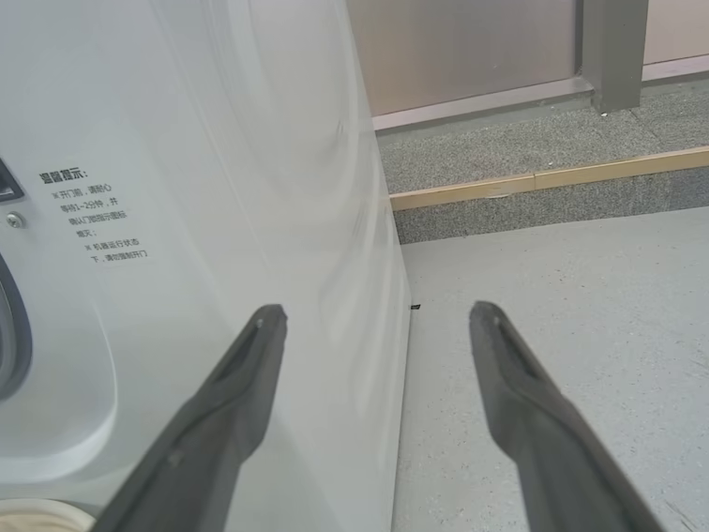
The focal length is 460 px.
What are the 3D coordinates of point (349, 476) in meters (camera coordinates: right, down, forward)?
(-0.004, 0.173, 0.387)

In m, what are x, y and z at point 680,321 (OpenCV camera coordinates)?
(0.463, 0.079, 0.632)

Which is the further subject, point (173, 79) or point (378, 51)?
point (378, 51)

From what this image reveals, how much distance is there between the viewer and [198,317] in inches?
9.34

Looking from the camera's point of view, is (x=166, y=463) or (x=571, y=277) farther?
(x=571, y=277)

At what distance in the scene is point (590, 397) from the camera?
0.576 metres

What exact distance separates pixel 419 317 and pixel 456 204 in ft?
0.841

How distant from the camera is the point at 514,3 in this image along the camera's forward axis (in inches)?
36.66

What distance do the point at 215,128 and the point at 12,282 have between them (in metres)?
0.157

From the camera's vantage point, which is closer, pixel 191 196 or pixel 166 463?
pixel 166 463

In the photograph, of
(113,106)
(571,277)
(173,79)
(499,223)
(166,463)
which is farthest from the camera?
(499,223)

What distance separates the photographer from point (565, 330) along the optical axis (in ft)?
2.218

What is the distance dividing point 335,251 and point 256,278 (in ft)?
0.487

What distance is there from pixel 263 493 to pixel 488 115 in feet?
3.069

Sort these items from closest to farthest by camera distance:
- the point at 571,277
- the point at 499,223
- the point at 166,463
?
the point at 166,463 < the point at 571,277 < the point at 499,223

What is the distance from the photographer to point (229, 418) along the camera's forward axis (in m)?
0.078

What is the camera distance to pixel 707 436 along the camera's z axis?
1.638 feet

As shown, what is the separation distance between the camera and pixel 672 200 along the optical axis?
82.9 cm

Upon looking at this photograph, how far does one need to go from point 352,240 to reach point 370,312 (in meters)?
0.092

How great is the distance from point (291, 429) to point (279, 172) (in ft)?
0.540

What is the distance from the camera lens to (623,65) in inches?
35.54

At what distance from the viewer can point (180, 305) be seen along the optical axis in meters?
0.233

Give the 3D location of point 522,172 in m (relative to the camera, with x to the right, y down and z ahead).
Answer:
(0.322, -0.180, 0.865)
